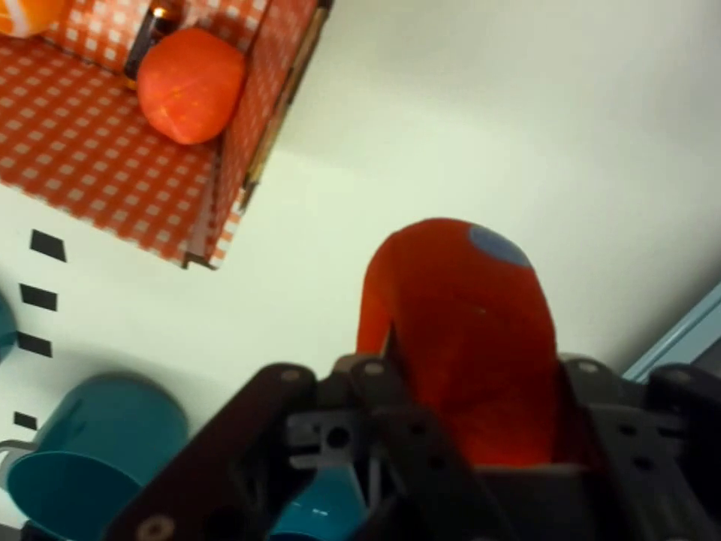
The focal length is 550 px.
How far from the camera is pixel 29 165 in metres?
0.240

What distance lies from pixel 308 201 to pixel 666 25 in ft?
0.674

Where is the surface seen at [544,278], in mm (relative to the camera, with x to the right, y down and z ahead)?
(117, 5, 356)

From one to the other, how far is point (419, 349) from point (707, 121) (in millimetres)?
250

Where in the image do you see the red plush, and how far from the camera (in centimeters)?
(463, 323), 13.7 centimeters

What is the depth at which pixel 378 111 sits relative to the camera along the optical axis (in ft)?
0.991

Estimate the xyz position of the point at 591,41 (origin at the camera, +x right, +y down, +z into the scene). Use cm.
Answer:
(11.4, -11.3, 27.5)

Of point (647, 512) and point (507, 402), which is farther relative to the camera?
point (507, 402)

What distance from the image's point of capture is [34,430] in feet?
1.610

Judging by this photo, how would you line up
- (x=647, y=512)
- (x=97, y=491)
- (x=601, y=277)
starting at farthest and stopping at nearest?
1. (x=97, y=491)
2. (x=601, y=277)
3. (x=647, y=512)

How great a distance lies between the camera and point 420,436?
3.74 inches

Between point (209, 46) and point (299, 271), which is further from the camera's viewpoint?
point (299, 271)

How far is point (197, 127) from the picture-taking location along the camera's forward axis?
0.262 m

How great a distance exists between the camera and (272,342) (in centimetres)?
40.5

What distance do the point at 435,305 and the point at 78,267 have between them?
1.061 feet

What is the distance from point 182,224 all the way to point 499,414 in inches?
7.18

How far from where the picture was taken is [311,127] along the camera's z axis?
31.0 cm

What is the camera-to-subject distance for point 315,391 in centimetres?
12.3
